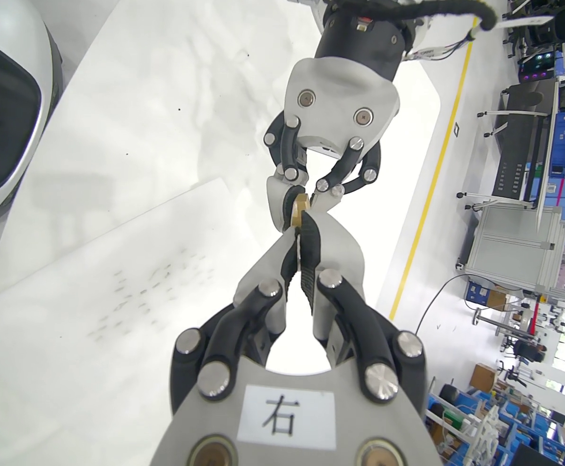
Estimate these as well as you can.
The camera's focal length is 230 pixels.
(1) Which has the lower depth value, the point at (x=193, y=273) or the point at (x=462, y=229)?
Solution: The point at (x=193, y=273).
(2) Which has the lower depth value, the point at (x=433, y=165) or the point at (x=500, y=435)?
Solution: The point at (x=433, y=165).
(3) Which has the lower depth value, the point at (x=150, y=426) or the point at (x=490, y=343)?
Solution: The point at (x=150, y=426).
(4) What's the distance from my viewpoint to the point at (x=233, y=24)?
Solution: 0.26 meters.
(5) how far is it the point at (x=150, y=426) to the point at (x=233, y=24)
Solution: 0.53 meters.
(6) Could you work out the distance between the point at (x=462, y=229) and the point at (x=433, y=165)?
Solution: 1.13 meters.
